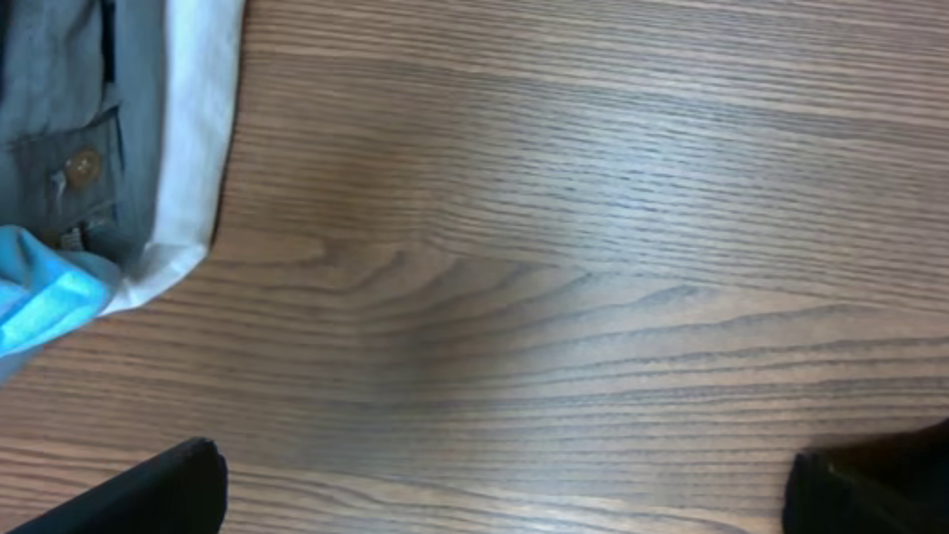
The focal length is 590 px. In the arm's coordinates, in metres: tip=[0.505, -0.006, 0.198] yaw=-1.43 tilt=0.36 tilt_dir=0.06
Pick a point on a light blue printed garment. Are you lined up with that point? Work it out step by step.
Light blue printed garment: pixel (19, 292)
Going straight down, the gripper lands at: (495, 292)
Gap right in the picture ≈ -0.139 m
Gap up in the picture ≈ 0.018 m
Picture right, in the arm's axes = (cos(yaw), sin(yaw)) = (cos(-1.43), sin(-1.43)) = (0.140, -0.990)
Picture up, in the arm's axes = (-sin(yaw), cos(yaw)) = (0.990, 0.140)
Move = gap right · picture right + gap up · picture up = -0.139 · (0.140, -0.990) + 0.018 · (0.990, 0.140) = (-0.002, 0.140) m
New position = tip + move = (0.505, -0.006) + (-0.002, 0.140) = (0.503, 0.134) m
Distance to move = √((-0.002)² + 0.140²) = 0.140 m
Lined up (within 0.02 m)? 0.140 ≥ 0.02, so no
